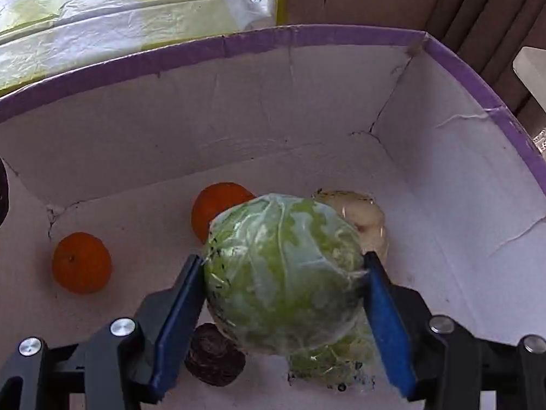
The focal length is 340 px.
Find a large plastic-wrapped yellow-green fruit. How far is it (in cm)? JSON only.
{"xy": [283, 263], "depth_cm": 9.3}
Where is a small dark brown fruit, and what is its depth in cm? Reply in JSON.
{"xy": [213, 359], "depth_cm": 16.7}
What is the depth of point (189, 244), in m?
0.222
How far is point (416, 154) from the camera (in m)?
0.258
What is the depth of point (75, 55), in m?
0.150
